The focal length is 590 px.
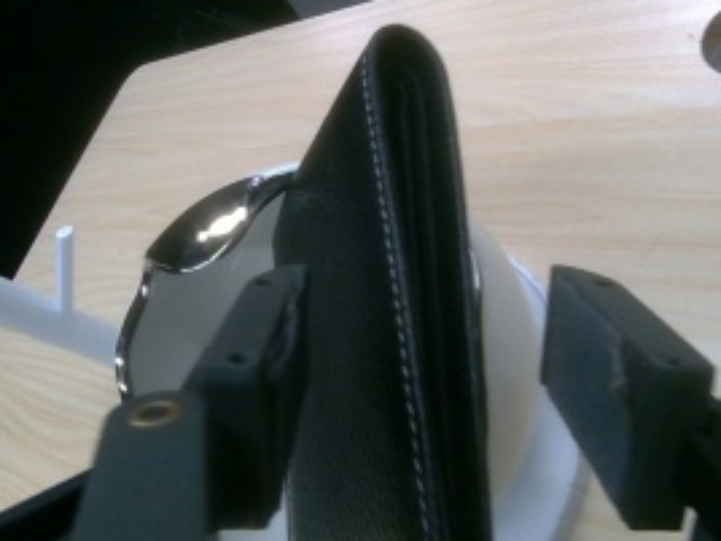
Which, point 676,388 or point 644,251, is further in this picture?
point 644,251

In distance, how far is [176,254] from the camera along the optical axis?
0.577ft

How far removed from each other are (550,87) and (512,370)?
0.612 feet

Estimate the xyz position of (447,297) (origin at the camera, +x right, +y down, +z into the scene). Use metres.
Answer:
(0.013, 0.004, 0.084)

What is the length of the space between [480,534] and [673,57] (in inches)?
9.97

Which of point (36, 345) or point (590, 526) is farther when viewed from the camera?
point (36, 345)

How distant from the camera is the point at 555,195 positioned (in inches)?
10.18

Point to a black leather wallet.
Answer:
[396,321]

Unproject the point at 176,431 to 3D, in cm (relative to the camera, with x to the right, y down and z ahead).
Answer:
(-2.0, 1.8, 6.5)

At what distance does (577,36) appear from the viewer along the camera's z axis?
0.961 ft

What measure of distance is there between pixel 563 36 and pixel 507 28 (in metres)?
0.038

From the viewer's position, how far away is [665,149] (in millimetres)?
239

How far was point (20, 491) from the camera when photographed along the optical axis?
380 mm

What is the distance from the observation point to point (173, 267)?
6.87 inches

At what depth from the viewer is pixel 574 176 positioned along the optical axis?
10.16 inches

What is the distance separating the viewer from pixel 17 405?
42.8cm

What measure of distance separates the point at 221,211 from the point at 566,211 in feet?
0.500

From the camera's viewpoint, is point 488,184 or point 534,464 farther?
point 488,184
